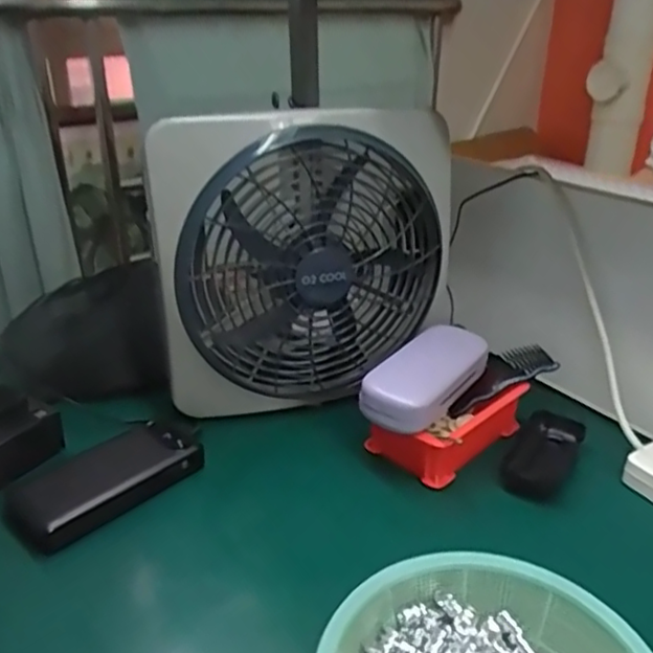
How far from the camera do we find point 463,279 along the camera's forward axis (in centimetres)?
75.6

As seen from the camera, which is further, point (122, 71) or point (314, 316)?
point (122, 71)

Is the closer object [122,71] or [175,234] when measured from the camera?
[175,234]

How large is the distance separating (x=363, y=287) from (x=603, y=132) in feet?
6.532

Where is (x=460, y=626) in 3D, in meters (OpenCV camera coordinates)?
(0.087, 0.193, 0.421)

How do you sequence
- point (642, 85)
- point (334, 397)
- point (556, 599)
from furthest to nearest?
point (642, 85)
point (334, 397)
point (556, 599)

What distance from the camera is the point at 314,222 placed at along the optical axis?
0.613m

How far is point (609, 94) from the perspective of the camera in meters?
2.246

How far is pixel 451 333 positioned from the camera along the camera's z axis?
0.655 m

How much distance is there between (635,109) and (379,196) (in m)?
1.963

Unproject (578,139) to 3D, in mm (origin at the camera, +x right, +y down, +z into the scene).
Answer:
(963, -715, 2498)

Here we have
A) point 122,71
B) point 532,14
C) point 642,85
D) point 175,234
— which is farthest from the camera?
point 532,14

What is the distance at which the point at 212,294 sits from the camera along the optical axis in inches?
24.15

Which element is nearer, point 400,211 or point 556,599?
point 556,599

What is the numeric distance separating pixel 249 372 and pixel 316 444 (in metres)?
0.103

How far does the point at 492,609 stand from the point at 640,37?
221.9 centimetres

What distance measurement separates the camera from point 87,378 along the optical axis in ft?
2.333

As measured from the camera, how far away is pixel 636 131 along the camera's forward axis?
7.325ft

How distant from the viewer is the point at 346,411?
662mm

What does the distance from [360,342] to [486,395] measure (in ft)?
0.459

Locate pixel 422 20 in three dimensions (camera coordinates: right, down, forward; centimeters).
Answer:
(29.8, -95.4, 203.4)

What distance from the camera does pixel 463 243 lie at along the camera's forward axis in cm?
74.3

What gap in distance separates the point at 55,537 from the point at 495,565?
33.4 cm
